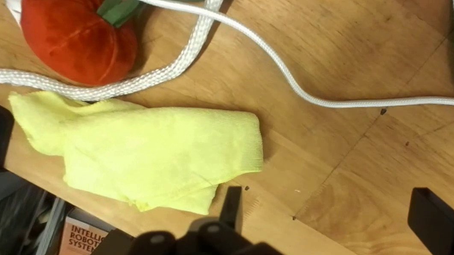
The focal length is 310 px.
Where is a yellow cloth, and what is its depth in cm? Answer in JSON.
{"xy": [155, 153], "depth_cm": 29.8}
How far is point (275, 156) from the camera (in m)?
0.330
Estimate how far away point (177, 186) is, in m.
0.316
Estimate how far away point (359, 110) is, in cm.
30.0
